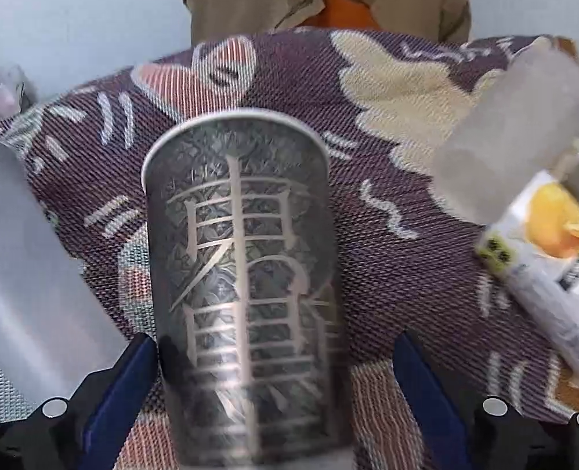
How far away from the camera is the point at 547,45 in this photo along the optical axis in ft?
0.89

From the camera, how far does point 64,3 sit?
968 mm

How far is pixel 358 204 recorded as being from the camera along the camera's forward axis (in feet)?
0.70

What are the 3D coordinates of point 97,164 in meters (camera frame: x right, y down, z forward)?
(-0.130, -0.049, 0.216)

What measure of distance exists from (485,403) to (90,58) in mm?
1662

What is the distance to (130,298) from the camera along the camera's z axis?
0.18m

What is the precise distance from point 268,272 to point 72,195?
0.580ft

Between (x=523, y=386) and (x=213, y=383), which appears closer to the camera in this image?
(x=213, y=383)

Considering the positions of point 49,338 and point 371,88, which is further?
point 371,88

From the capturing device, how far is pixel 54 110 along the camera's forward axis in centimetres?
21.4

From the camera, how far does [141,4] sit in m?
1.11

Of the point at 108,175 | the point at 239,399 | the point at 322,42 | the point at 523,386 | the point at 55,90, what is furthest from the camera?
the point at 55,90

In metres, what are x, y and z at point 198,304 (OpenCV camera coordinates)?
(-0.027, 0.021, 0.104)

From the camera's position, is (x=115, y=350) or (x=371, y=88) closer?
(x=115, y=350)

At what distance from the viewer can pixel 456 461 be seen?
61 millimetres

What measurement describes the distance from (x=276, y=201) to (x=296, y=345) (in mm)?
47

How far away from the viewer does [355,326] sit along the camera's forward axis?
0.564 ft

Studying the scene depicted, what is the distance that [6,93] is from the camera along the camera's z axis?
105.2cm

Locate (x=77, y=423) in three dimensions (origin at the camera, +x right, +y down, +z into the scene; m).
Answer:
(-0.048, 0.043, 0.063)

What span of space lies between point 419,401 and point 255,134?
103mm

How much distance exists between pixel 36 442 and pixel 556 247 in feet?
0.66

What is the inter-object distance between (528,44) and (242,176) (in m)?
0.36

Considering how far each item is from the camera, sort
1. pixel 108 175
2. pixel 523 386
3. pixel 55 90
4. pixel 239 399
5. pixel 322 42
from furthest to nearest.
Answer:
pixel 55 90 → pixel 322 42 → pixel 108 175 → pixel 523 386 → pixel 239 399
